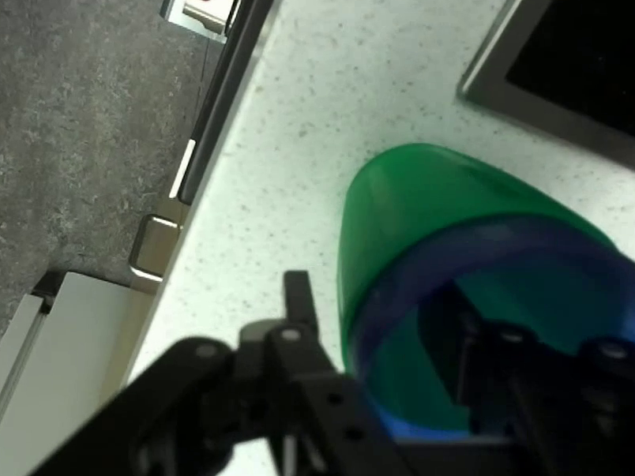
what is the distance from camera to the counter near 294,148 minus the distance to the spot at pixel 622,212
-3.3 centimetres
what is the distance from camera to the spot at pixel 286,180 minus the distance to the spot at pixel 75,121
-88.5 centimetres
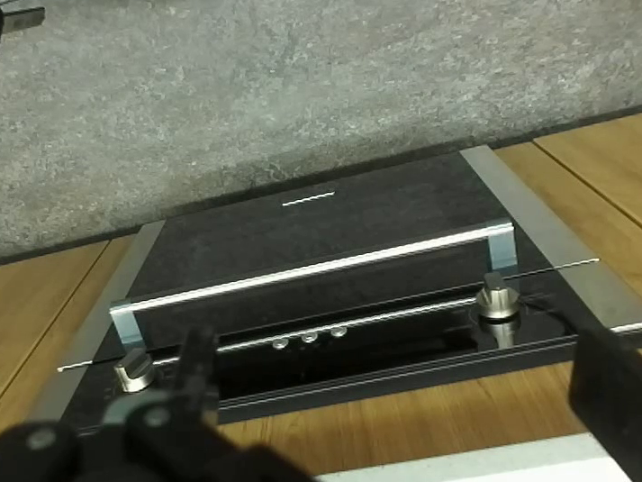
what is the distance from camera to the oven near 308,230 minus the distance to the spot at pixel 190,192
-43.9 centimetres
